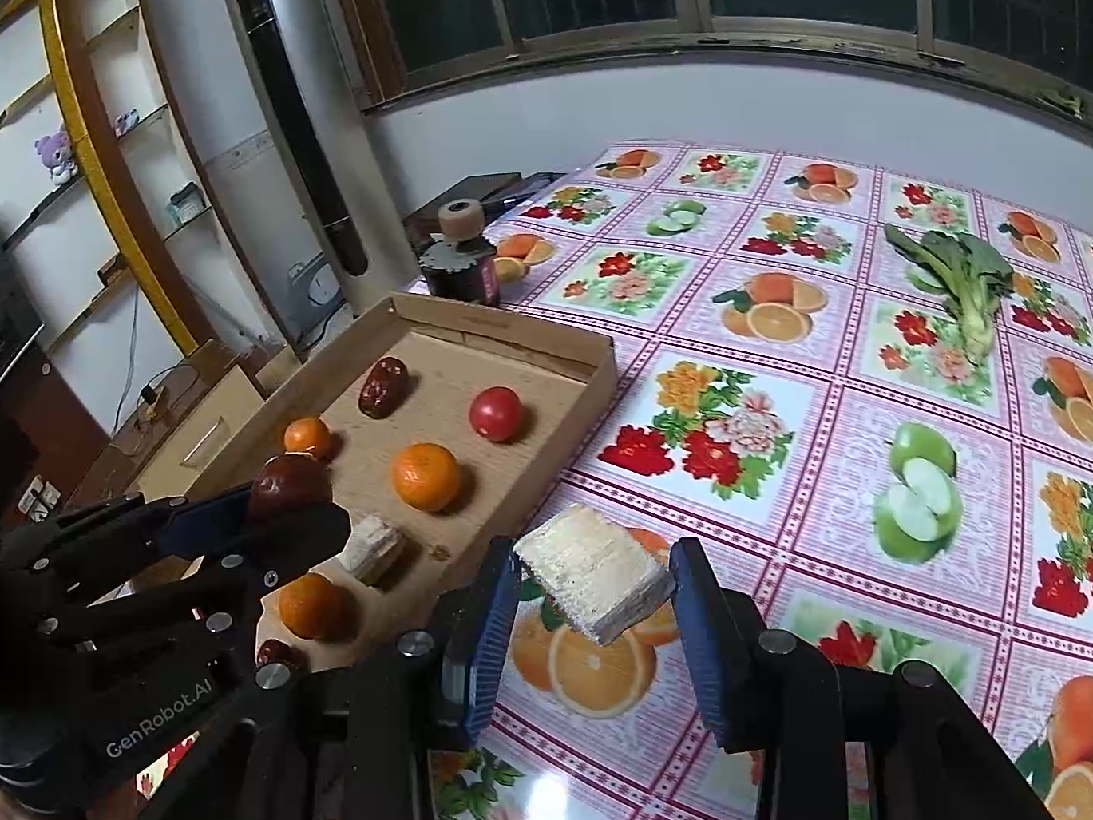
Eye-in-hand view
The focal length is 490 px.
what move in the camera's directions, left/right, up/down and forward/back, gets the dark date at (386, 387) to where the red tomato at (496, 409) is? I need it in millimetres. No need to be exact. right: 84 mm, down: 16 mm, back: 39 mm
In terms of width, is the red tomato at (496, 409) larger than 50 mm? no
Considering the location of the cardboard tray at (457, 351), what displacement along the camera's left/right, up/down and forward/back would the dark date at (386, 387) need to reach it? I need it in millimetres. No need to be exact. right: 37 mm, up: 29 mm, forward: 45 mm
